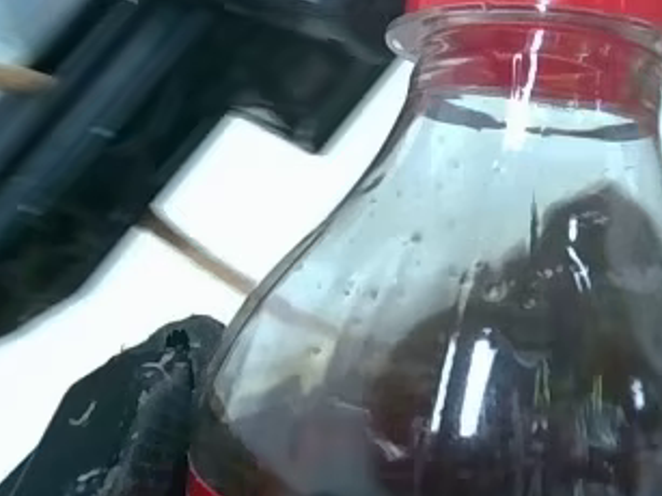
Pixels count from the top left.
The spot at (x=238, y=443) sits 7.4 centimetres from the camera.
The spot at (x=570, y=63) sits 7.7 centimetres from the camera.
The spot at (x=417, y=270) sits 7.7 centimetres from the camera.
The spot at (x=647, y=236) sits 7.8 centimetres from the camera.
The spot at (x=622, y=119) sits 8.0 centimetres from the camera.
The spot at (x=350, y=16) sits 10.8 centimetres from the camera.
